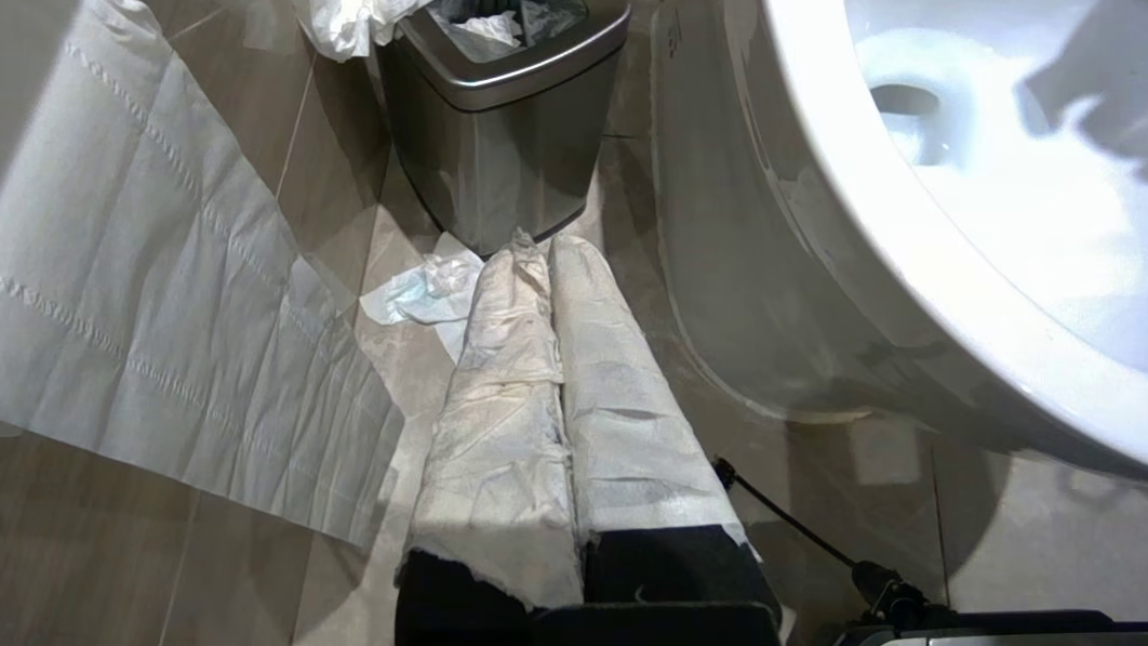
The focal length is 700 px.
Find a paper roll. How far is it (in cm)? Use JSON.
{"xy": [50, 280], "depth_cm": 15.2}
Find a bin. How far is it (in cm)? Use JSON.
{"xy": [497, 107], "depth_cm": 57.3}
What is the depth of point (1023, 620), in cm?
44.8
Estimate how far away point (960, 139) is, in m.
0.58
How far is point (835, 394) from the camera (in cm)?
66.1
